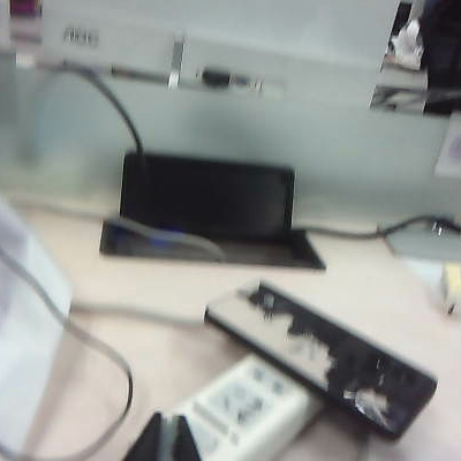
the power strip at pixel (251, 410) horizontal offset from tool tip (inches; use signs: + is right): 1.1
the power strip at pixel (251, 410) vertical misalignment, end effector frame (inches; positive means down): 7.9
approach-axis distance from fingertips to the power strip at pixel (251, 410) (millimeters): 173
